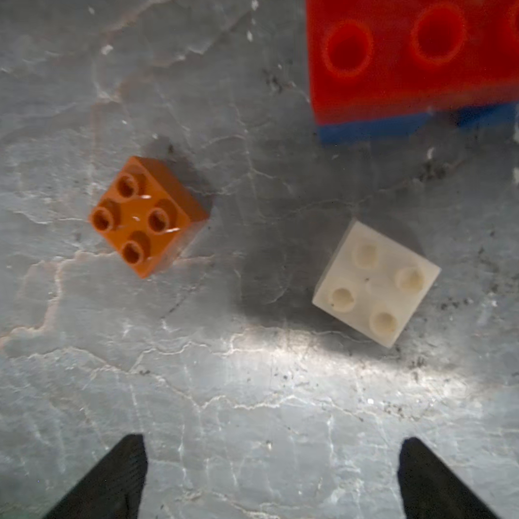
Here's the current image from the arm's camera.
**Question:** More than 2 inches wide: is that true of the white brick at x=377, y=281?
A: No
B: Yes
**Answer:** A

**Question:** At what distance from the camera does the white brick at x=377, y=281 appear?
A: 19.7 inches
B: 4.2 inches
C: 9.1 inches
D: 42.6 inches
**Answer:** B

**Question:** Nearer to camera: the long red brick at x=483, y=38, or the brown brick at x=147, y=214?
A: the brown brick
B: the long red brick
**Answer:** B

